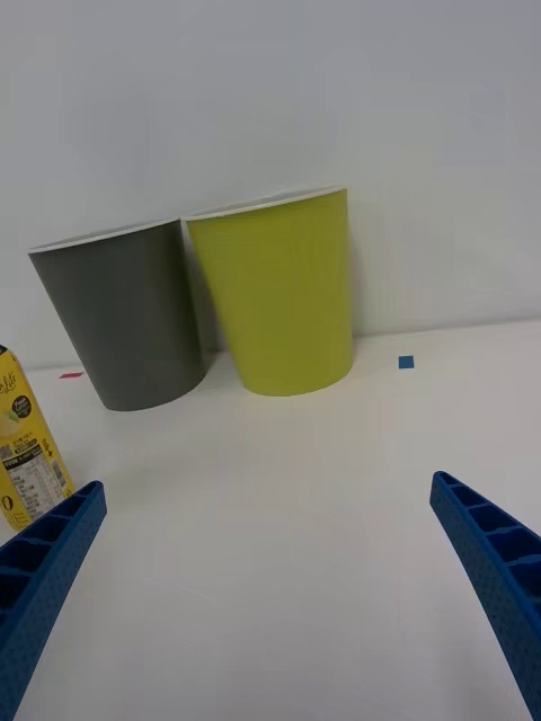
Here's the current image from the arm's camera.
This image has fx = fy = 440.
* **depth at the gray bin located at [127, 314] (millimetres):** 540
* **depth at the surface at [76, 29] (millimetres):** 575
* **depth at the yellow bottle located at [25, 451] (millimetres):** 375
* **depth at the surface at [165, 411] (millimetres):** 586
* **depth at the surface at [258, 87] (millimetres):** 569
